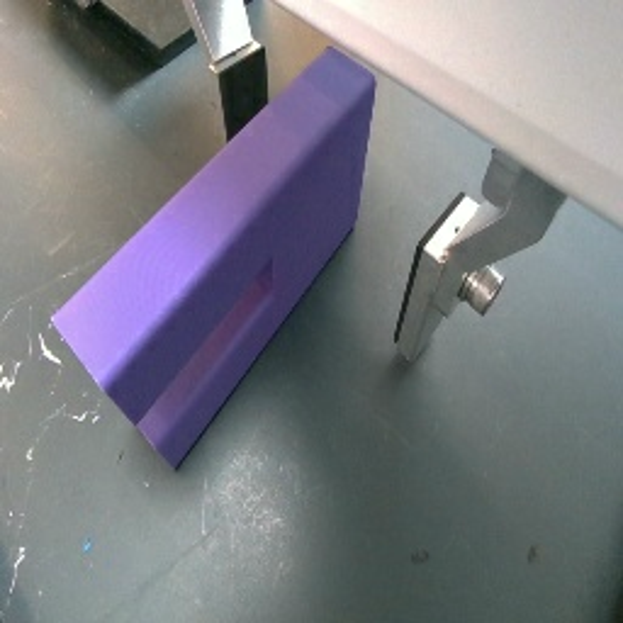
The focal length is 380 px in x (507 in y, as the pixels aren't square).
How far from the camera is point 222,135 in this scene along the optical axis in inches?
6.41

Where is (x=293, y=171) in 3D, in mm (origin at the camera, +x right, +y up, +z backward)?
(-3, 28, -101)

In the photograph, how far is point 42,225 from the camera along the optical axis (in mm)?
159

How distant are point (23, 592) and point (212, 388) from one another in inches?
2.66

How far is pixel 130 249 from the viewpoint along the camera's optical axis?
0.089 m

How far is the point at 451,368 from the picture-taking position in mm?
135

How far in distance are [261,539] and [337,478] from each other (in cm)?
2.7

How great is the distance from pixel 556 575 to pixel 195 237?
0.124 meters

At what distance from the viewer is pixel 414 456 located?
12.3 cm

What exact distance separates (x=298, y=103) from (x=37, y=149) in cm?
14.1

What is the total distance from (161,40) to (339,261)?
0.137 m

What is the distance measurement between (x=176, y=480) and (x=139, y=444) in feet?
0.052

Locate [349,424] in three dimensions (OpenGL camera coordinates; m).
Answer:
(0.015, -0.028, -0.127)

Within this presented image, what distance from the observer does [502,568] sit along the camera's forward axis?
0.110m

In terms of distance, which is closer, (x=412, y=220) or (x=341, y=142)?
(x=341, y=142)

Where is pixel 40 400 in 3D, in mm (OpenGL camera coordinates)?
(-91, -23, -129)

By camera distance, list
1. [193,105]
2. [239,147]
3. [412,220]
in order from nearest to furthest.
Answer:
1. [239,147]
2. [412,220]
3. [193,105]

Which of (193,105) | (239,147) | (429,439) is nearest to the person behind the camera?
(239,147)

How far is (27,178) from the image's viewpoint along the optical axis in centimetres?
16.9

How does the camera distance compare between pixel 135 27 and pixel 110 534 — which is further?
pixel 135 27

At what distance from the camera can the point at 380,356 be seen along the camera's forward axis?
0.137 metres

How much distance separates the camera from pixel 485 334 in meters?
0.140

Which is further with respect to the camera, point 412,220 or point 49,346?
point 412,220
